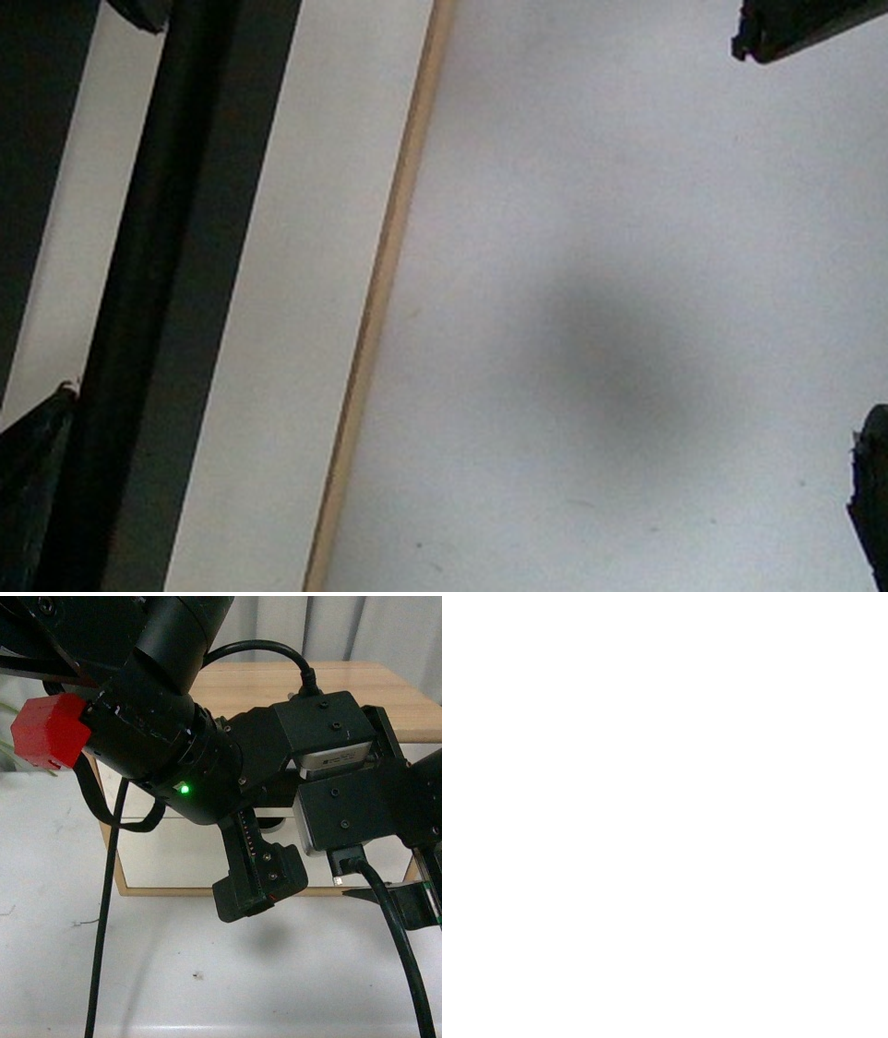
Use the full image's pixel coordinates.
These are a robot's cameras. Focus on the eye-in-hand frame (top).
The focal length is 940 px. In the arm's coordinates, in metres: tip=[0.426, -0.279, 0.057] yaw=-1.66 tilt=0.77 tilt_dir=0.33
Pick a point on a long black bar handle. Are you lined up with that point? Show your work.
Long black bar handle: pixel (204, 163)
Where the gripper would land, going straight down: (612, 376)
Offset right in the picture ≈ -0.016 m
Offset up in the picture ≈ 0.021 m
Picture right, in the arm's axes = (cos(yaw), sin(yaw)) = (cos(-1.66), sin(-1.66)) = (-0.089, -0.996)
Picture up, in the arm's axes = (-sin(yaw), cos(yaw)) = (0.996, -0.089)
Move = offset right * picture right + offset up * picture up = -0.016 * (-0.089, -0.996) + 0.021 * (0.996, -0.089) = (0.022, 0.014) m
Goal = tip + move = (0.426, -0.279) + (0.022, 0.014) = (0.448, -0.265) m
Distance to move = sqrt(0.022^2 + 0.014^2) = 0.026 m
Lined up (within 0.02 m)? 0.026 >= 0.02, so no
